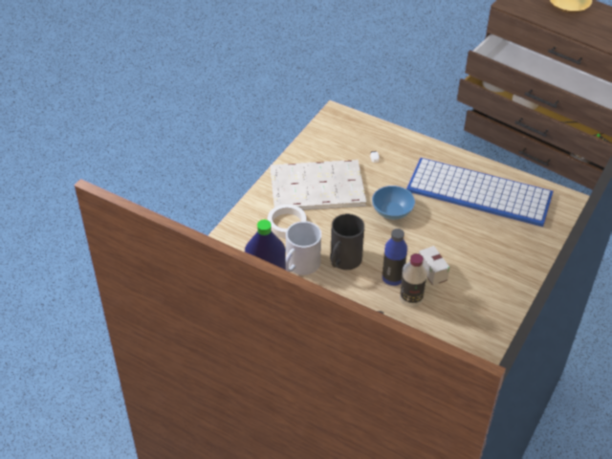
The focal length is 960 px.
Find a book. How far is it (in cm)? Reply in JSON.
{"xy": [317, 185], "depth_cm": 247.8}
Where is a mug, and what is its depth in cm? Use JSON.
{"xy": [303, 255], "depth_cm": 223.8}
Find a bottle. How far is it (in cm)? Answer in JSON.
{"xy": [394, 258], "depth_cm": 219.6}
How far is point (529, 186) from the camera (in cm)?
247.8
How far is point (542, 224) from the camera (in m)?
2.392
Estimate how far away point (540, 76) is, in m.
3.495
